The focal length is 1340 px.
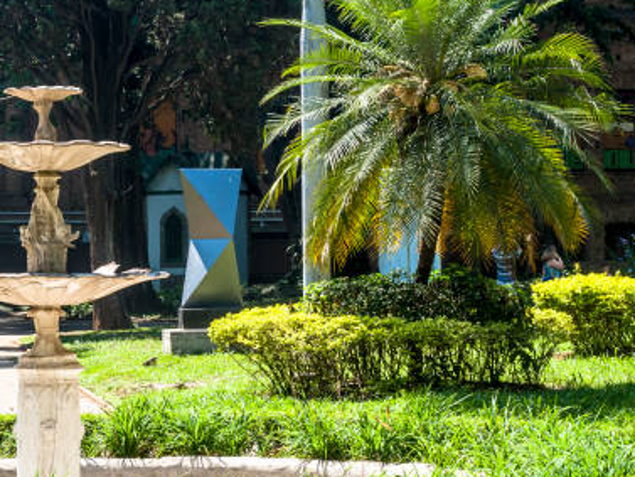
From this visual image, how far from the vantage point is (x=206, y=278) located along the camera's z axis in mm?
22811

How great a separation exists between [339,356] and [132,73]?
20.0 m

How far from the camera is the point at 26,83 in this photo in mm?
32208

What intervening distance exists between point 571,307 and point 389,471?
31.0 ft

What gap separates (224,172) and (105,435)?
13694mm

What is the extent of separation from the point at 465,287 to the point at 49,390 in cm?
811

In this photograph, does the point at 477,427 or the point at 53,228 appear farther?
the point at 477,427

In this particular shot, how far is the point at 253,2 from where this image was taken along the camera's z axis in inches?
1158

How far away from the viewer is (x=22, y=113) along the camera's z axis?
41216 millimetres

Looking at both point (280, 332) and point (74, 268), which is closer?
point (280, 332)

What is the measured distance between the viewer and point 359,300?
15.2 meters

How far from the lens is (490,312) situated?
49.7 feet

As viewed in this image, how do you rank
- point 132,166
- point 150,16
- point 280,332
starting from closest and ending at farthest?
1. point 280,332
2. point 150,16
3. point 132,166

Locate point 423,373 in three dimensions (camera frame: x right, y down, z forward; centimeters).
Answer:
(113, 144, 1426)

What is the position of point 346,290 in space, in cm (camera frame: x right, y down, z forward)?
(33, 60, 1536)

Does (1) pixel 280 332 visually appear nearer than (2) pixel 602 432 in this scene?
No

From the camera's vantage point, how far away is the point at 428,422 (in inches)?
394

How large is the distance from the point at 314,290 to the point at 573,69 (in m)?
3.90

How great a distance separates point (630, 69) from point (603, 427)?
34883mm

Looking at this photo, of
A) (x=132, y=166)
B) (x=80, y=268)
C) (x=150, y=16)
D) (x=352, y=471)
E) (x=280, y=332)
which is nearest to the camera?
(x=352, y=471)

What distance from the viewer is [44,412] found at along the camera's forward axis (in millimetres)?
7875

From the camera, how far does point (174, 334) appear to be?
21.6m

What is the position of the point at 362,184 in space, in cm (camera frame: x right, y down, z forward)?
(51, -61, 1511)
